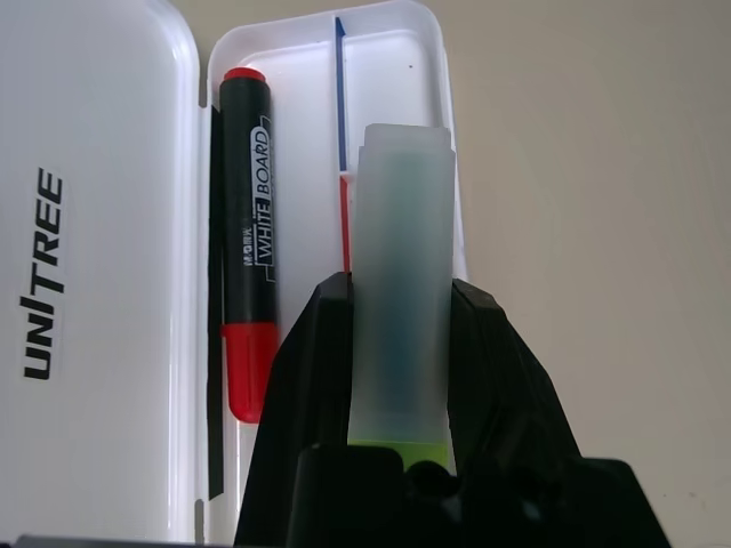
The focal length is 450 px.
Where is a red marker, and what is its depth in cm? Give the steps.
Pixel: (249, 284)
Edge pixels: (247, 68), (252, 422)
Apparent size = sqrt((252 - 247)^2 + (422 - 68)^2) = 354 px
Physical size ≈ 12.4 cm
Distance from the camera = focal length * physical size / apparent size = 450 * 12.4 / 354 = 15.8 cm
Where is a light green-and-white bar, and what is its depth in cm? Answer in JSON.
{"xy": [400, 204], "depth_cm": 10.9}
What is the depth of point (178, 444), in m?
0.142
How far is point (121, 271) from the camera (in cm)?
13.3
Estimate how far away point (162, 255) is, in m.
0.147
